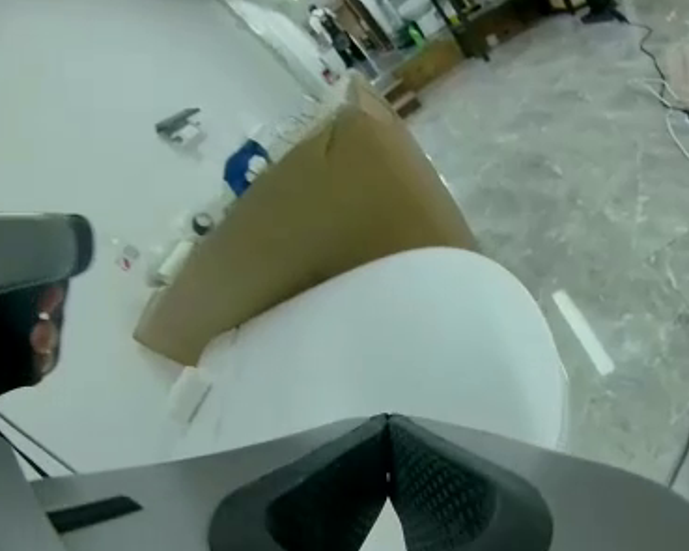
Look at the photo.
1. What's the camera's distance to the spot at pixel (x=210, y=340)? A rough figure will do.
2 feet
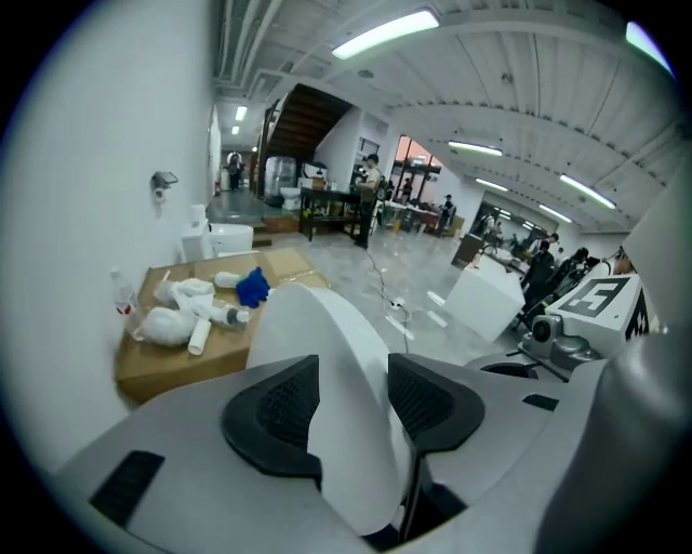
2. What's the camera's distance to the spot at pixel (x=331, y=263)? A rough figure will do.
7 feet
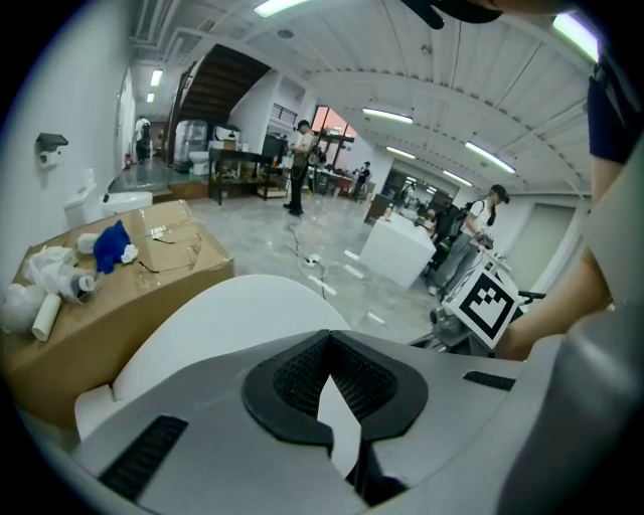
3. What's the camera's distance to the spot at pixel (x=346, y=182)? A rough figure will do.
15 feet
